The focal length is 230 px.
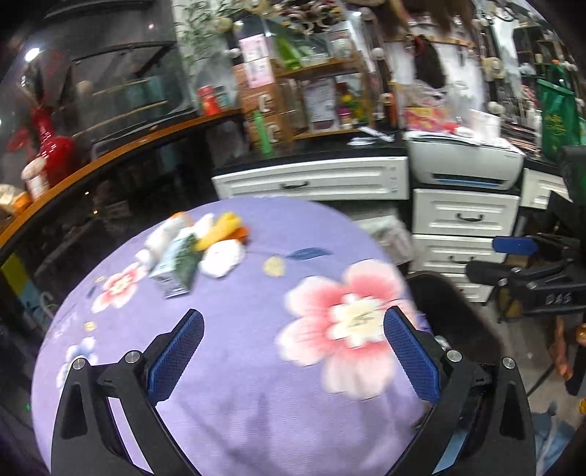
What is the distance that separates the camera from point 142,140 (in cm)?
59.6

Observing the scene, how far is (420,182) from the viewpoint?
2.043 ft

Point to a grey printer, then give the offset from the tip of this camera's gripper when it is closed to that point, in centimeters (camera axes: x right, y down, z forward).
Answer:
(464, 163), offset (50.3, -27.8, 35.5)

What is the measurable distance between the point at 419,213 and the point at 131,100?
1558 millimetres

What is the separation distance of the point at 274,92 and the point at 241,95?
0.176 metres

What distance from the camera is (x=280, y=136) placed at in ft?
3.187

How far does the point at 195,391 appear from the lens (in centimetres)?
16.9

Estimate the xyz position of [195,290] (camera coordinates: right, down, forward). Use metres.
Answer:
(-0.143, 0.064, 0.300)

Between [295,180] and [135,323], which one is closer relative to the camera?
[135,323]

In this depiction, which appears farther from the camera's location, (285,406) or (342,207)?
(342,207)

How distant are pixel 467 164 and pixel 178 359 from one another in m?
0.751

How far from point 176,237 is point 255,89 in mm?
871

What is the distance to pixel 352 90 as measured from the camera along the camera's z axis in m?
0.769

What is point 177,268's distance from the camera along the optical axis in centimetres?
28.7

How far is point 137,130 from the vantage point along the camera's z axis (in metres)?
0.627

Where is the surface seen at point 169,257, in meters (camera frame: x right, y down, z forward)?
(-0.184, 0.017, 0.297)

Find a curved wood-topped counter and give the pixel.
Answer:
(122, 150)

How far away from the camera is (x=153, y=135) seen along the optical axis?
2.076 ft

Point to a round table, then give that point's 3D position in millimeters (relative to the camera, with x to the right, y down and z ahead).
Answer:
(234,366), at (-57, 116, 189)

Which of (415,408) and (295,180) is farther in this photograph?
(295,180)
